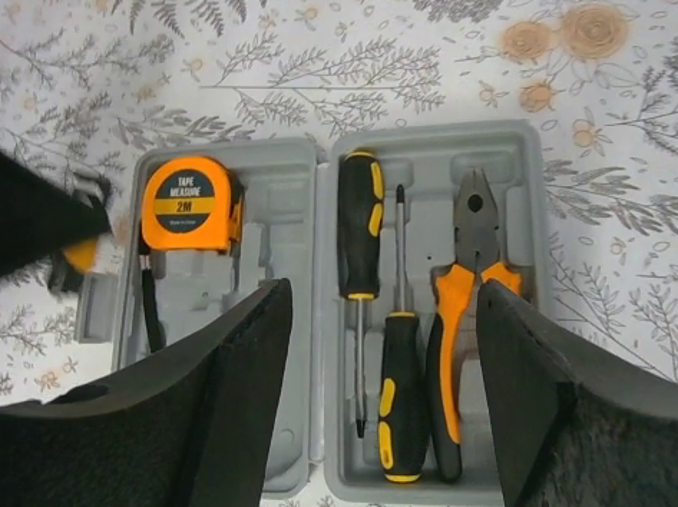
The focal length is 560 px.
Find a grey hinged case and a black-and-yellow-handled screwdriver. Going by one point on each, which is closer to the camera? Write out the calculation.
Grey hinged case: pixel (288, 221), depth ≈ 34.2 cm
Black-and-yellow-handled screwdriver: pixel (403, 431), depth ≈ 27.9 cm
Compare the depths: 27.9 < 34.2
Closer: black-and-yellow-handled screwdriver
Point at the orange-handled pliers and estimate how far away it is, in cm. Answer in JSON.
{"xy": [473, 206], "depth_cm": 31.0}
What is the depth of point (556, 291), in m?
0.31
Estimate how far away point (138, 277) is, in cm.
34.1
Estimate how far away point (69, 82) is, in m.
0.41
